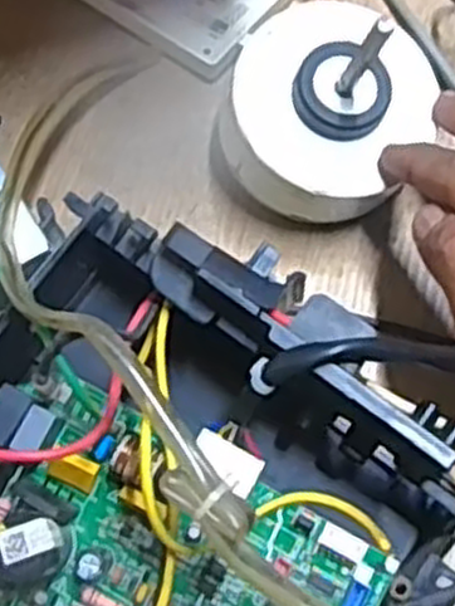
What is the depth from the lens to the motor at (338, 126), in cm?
40.4
